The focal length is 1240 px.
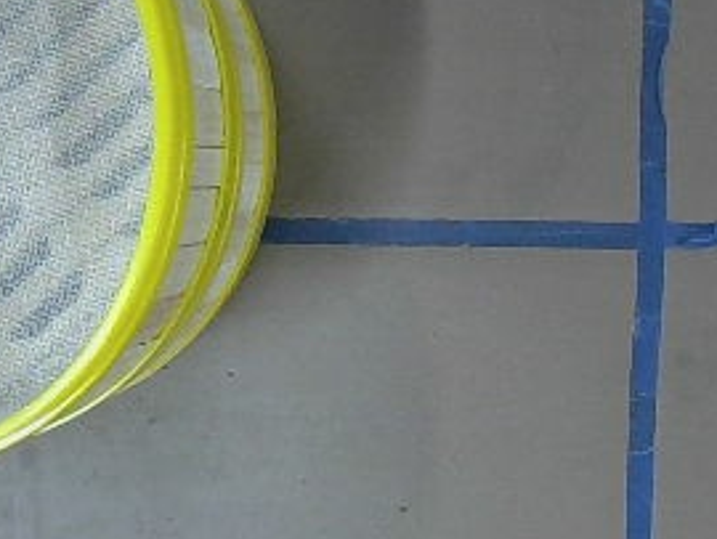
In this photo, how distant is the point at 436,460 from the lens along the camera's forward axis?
18.80 inches

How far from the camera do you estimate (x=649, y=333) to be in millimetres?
463

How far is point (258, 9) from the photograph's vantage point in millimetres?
470

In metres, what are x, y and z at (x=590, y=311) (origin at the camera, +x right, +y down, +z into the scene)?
(0.088, 0.016, 0.465)

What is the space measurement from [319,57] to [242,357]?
11.7cm

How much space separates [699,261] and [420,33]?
0.13 metres

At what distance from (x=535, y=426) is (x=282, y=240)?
12.0 cm

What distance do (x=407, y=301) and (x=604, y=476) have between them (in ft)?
0.34

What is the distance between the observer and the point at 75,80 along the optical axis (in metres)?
0.39

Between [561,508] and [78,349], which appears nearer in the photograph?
[78,349]

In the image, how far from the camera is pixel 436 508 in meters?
0.48

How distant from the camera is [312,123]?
0.47m

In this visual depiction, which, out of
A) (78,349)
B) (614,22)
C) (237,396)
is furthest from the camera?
(237,396)

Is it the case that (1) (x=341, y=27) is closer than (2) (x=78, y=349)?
No

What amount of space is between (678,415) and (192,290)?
19.5cm

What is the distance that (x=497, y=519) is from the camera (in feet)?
1.56

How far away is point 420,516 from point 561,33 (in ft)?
0.63

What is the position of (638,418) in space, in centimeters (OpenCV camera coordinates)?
(10.8, 5.7, 46.6)

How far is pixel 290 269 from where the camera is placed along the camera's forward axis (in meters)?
0.48

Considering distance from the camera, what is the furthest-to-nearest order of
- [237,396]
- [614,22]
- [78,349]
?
[237,396]
[614,22]
[78,349]

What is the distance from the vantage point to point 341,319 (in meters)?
0.48

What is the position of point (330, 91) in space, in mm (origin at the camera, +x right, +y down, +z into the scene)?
(-10, -65, 470)

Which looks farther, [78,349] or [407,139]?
[407,139]
